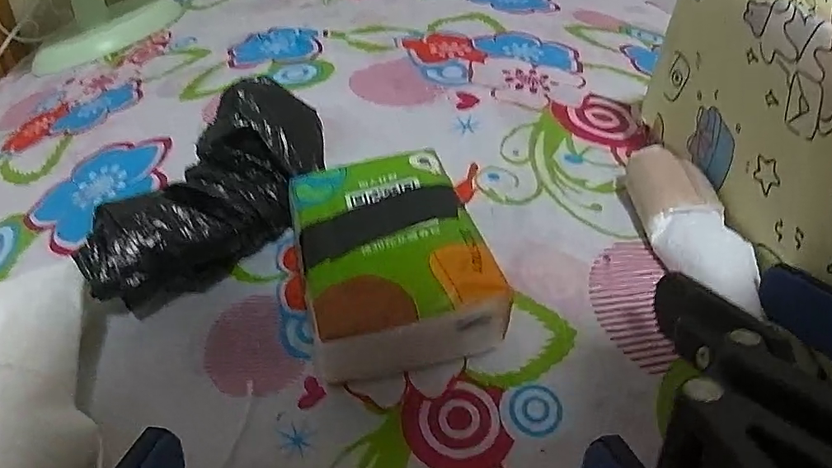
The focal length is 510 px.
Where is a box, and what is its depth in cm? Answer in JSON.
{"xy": [406, 285], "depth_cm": 13.1}
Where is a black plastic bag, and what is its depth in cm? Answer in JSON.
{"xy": [153, 248], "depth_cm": 15.3}
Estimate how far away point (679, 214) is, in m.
0.159
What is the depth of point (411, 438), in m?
0.129
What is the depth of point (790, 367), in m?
0.068
